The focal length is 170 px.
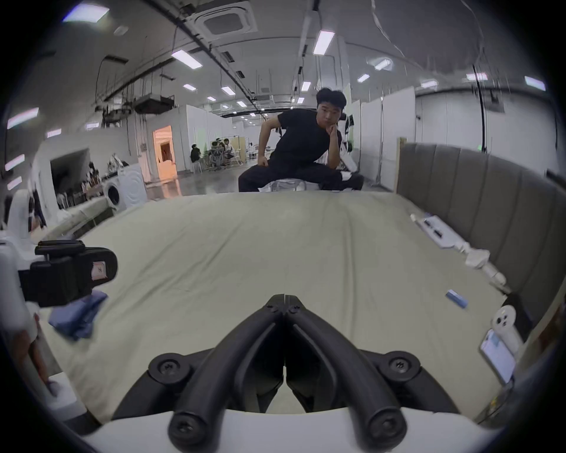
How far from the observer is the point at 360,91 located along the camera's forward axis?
4.810 metres

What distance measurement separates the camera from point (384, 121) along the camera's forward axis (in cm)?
234.0

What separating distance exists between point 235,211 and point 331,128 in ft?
2.792

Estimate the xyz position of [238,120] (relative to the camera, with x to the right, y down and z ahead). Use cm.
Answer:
(-192.4, -457.8, 613.8)

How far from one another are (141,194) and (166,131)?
5.038m

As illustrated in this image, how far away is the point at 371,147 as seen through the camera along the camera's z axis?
304.8 centimetres

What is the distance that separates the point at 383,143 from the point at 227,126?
6.413 meters

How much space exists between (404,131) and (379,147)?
86.9 centimetres

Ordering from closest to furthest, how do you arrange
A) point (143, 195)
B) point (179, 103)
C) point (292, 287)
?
point (292, 287)
point (143, 195)
point (179, 103)

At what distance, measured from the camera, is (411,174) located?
0.736m

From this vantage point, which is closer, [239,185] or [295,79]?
[239,185]

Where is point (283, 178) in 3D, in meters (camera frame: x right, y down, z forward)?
(0.001, -0.399, 1.358)

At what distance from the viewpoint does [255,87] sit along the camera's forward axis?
5595 mm

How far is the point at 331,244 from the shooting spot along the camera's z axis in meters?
0.457

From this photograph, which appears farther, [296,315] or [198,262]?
[198,262]

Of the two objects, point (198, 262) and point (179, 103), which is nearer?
point (198, 262)

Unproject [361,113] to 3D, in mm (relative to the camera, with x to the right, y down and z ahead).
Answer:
(1880, -2701, 3144)

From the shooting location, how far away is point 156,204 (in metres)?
0.942

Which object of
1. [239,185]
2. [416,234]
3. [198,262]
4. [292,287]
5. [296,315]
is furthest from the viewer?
[239,185]

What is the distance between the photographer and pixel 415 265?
0.340 meters

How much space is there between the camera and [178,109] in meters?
4.731

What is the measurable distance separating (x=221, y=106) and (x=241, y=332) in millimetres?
8562

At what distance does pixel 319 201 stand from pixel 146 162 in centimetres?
782.2
